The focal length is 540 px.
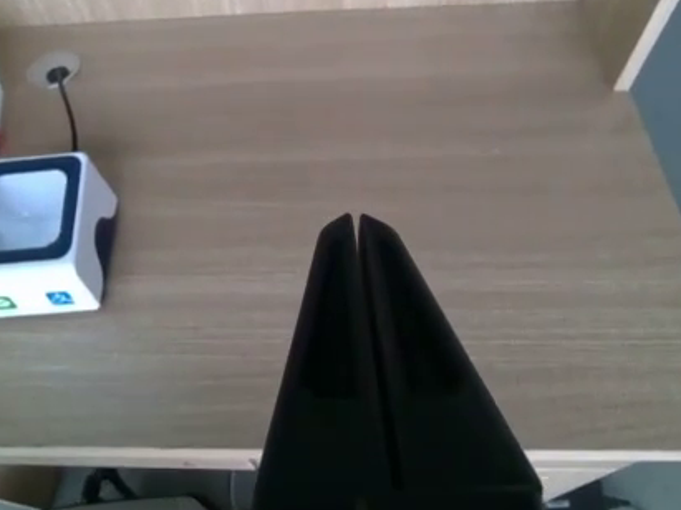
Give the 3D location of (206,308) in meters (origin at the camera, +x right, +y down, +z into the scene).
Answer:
(-0.104, 0.042, 0.414)

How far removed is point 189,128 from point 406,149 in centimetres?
20.7

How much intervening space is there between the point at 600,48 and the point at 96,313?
0.529 metres

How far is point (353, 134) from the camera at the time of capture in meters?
0.509

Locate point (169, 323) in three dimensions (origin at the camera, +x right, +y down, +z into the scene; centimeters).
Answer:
(-13.0, 5.3, 40.7)

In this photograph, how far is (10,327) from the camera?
0.407 m

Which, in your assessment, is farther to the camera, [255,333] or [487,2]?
[487,2]

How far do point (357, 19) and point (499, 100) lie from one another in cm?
18.8

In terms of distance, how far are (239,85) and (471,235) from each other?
0.280 meters

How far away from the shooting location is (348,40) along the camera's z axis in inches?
22.85

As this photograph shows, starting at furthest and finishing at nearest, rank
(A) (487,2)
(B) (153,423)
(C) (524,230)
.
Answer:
1. (A) (487,2)
2. (C) (524,230)
3. (B) (153,423)

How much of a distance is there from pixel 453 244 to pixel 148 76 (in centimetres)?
35.9

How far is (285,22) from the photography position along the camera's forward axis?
600mm

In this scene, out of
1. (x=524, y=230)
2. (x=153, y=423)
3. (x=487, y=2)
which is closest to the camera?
(x=153, y=423)

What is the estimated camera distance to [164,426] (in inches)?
14.41

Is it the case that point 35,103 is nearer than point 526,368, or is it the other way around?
point 526,368

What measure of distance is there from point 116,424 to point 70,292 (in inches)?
4.02

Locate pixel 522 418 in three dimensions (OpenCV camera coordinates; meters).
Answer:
(0.123, 0.111, 0.373)

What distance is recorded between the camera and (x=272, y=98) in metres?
0.537

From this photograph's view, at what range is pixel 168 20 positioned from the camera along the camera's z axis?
1.992 feet

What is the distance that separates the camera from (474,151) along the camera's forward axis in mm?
495

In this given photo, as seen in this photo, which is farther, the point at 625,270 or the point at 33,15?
the point at 33,15

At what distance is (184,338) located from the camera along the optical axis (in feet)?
1.314
